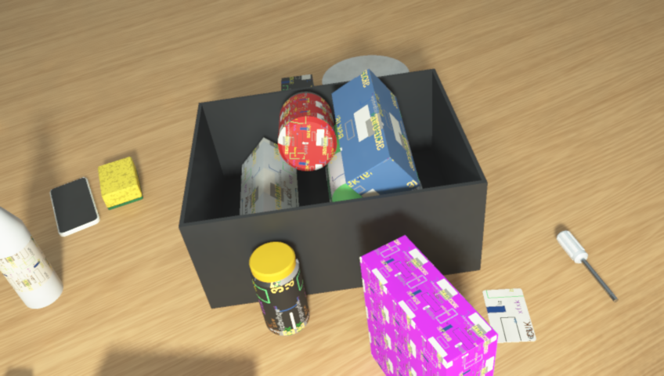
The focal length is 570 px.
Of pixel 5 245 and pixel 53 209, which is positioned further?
pixel 53 209

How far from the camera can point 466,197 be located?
0.75 metres

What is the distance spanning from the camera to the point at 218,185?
1.00 meters

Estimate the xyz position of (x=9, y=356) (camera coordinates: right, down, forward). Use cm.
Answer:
(-46.2, 24.1, 82.3)

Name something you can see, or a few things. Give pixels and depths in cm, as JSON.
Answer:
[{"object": "jar", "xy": [306, 131], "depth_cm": 82.4}, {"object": "card", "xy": [509, 315], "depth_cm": 77.9}, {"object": "sponge", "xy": [120, 183], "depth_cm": 104.3}]

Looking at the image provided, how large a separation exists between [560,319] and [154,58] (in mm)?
1170

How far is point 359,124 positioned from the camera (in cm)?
79.4

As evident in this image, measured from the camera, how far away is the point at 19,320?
87.0 cm

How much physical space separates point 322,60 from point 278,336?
77.6 cm

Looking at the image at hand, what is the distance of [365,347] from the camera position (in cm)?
76.7

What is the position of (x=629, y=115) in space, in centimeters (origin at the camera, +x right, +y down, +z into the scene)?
(56.1, -13.6, 108.2)

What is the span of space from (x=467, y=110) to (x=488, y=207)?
0.935 feet

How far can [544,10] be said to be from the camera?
56.86 inches

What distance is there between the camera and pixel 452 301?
57.3 centimetres

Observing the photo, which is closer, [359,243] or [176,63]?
[359,243]

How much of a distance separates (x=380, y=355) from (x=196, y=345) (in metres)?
0.26

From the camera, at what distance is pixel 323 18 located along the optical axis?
1.56m

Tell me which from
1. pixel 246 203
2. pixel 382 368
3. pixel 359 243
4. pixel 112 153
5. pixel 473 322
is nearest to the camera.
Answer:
pixel 473 322
